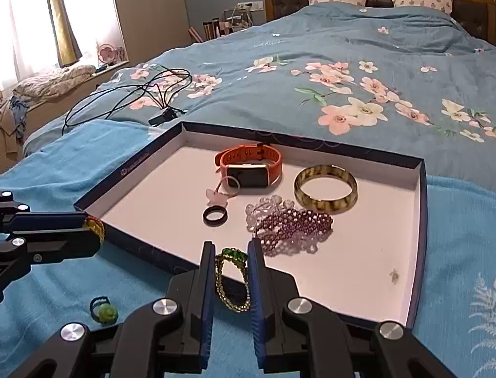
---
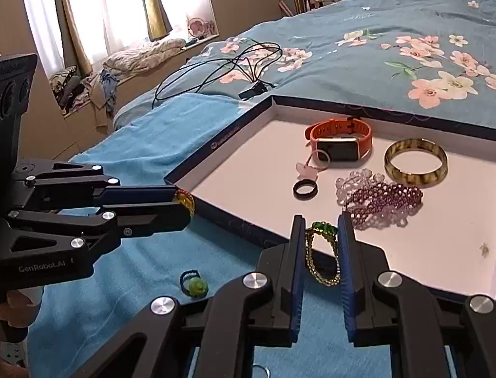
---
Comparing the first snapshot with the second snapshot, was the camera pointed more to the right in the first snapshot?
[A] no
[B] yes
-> B
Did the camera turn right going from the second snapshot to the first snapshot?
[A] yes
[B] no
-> A
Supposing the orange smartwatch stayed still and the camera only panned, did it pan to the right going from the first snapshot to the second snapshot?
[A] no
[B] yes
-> A
